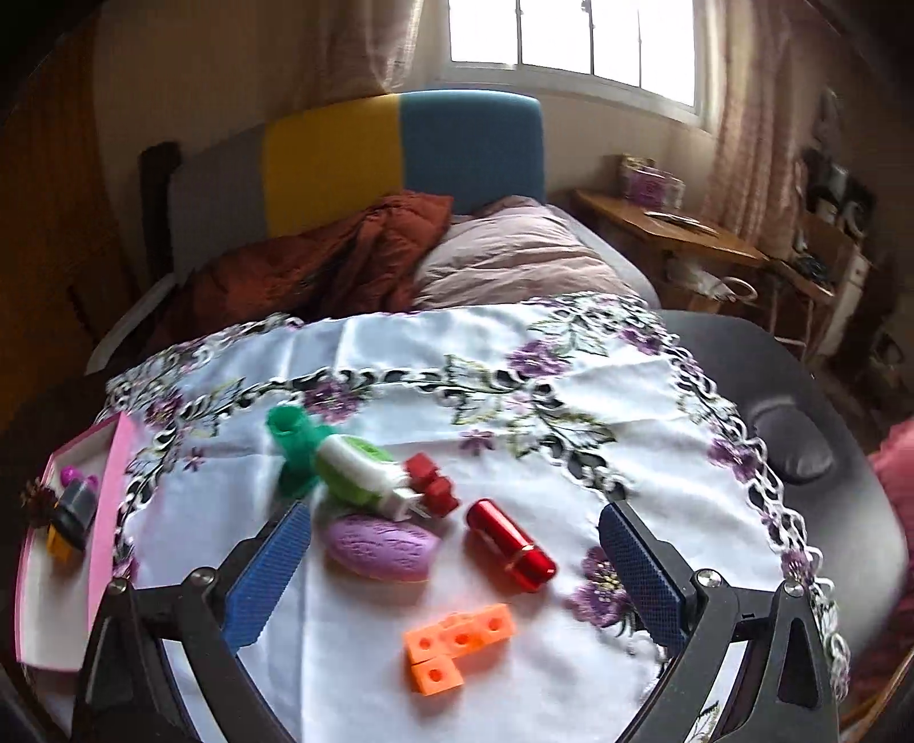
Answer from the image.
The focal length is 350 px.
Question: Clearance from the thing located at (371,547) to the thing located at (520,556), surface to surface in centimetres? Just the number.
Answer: 2

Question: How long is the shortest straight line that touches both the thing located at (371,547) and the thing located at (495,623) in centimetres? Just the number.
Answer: 4

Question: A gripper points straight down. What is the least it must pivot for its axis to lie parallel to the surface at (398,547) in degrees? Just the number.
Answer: 83

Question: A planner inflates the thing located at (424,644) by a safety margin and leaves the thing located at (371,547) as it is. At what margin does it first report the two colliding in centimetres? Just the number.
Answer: 3

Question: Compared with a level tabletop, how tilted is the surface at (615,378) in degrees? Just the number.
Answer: 0

